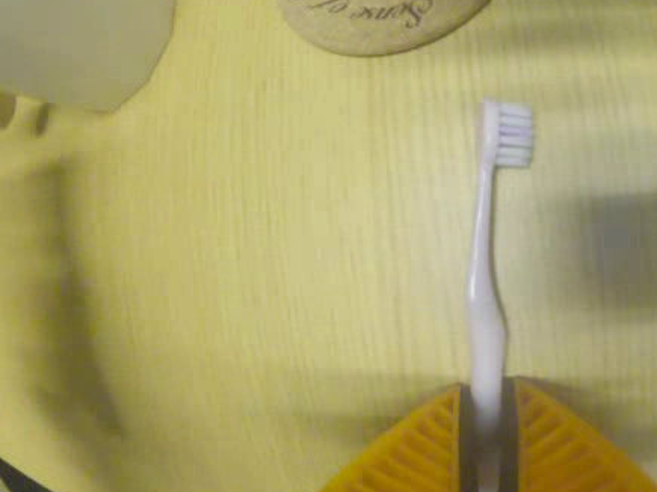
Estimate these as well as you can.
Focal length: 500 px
In this photo, of the spot at pixel x=538, y=195 and the spot at pixel x=103, y=458, the one closer to the camera is the spot at pixel x=538, y=195.
The 3D distance between the spot at pixel x=538, y=195 and the spot at pixel x=103, y=458 comes to 0.27 m.
Judging by eye, the pale toothbrush near x=488, y=332 is 0.14 m from the camera.
The scene depth at the spot at pixel x=449, y=124 is 0.15 m.
